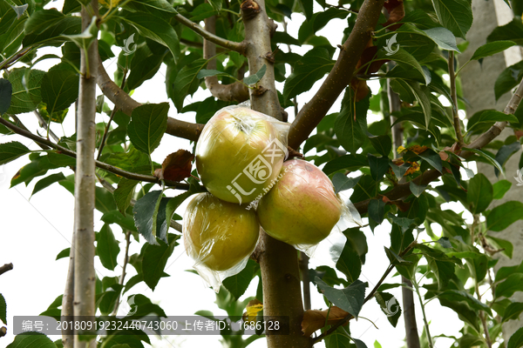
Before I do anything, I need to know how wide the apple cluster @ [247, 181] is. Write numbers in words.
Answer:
five inches
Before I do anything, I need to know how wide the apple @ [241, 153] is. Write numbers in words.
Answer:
three inches
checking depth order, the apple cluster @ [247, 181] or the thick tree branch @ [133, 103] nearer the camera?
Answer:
the apple cluster
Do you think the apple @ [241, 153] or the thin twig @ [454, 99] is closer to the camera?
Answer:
the apple
